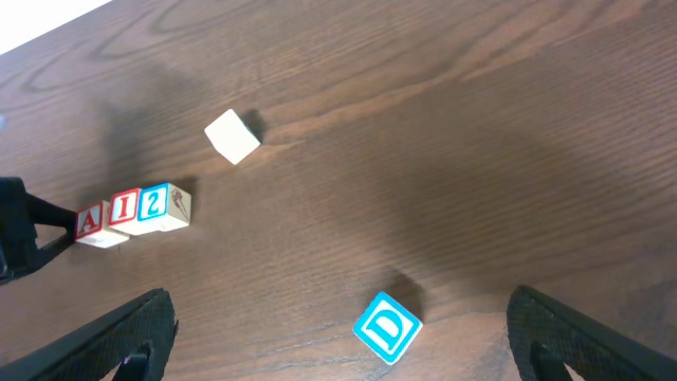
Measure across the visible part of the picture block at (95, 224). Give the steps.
True size ≈ 3.8 cm
Endpoints: (88, 208), (106, 246)
Size in pixels = sqrt((106 - 88)^2 + (246 - 208)^2) = 42 px
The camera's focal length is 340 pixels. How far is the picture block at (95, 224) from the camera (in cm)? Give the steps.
Distance = focal length * true size / size in pixels = 340 * 3.8 / 42 = 30.8 cm
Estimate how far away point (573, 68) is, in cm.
25.9
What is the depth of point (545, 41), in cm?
27.4
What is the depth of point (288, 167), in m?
0.295
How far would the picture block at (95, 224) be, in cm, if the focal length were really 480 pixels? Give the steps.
Distance = focal length * true size / size in pixels = 480 * 3.8 / 42 = 43.4 cm
